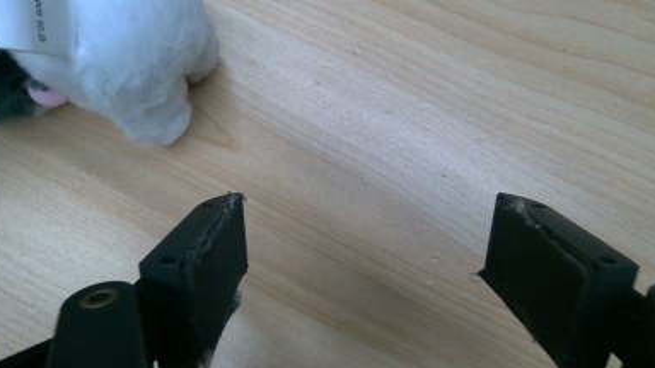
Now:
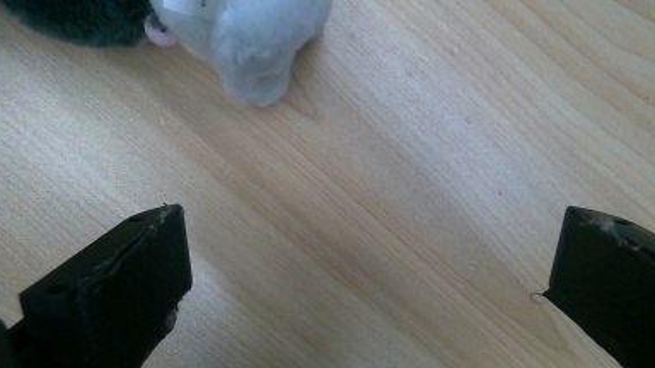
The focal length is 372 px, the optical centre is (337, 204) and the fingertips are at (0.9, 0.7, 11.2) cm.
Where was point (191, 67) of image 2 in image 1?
[99, 126]
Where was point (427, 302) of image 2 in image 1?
[396, 309]
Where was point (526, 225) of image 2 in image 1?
[481, 202]
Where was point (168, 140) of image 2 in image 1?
[87, 202]
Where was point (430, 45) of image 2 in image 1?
[332, 52]
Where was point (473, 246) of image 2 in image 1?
[430, 236]
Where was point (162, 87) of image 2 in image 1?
[74, 152]
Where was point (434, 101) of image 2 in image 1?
[349, 102]
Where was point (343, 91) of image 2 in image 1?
[255, 113]
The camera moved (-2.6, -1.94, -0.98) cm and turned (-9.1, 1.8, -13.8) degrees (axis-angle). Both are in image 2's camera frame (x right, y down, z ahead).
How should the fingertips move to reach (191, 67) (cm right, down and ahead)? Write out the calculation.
Same point in image 1: (99, 126)
Lens distortion: small
Without the rotation = (99, 126) rotated by (9.1, -1.8, 13.8) degrees = (102, -2)
Disparity in x = 102 - 191 = -89 px
Pixels from centre = 102 - 337 = -235 px
Depth = (focal length * move right - pixels from centre * move ahead) / disparity = (372 * (-2.6) - (-235) * (-0.98)) / (-89) = (-967.2 - 230.3) / (-89) = -1197.5 / (-89) = 13.5 cm
Right of the camera = (x - centre x) * depth / focal length = (191 - 337) * 13.5 / 372 = -5.3 cm
Down from the camera = (y - centre y) * depth / focal length = (67 - 204) * 13.5 / 372 = -5.0 cm
From the fingertips = (right, down, depth) - fingertips = (-5.3, -5.0, 13.5) - (0.9, 0.7, 11.2) = (-6.2, -5.7, 2.3) cm
Would the fingertips close on that exact spot? no
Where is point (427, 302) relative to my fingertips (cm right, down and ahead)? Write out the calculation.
Same point in image 1: (396, 309)
Lens distortion: small
Without the rotation = (396, 309) rotated by (9.1, -1.8, 13.8) degrees = (364, 257)
Disparity in x = 364 - 427 = -63 px
Pixels from centre = 364 - 337 = 27 px
Depth = (focal length * move right - pixels from centre * move ahead) / disparity = (372 * (-2.6) - 27 * (-0.98)) / (-63) = (-967.2 - (-26.46)) / (-63) = -940.74 / (-63) = 14.9 cm
Right of the camera = (x - centre x) * depth / focal length = (427 - 337) * 14.9 / 372 = 3.6 cm
Down from the camera = (y - centre y) * depth / focal length = (302 - 204) * 14.9 / 372 = 3.9 cm
From the fingertips = (right, down, depth) - fingertips = (3.6, 3.9, 14.9) - (0.9, 0.7, 11.2) = (2.7, 3.2, 3.7) cm
Would the fingertips close on that exact spot? no
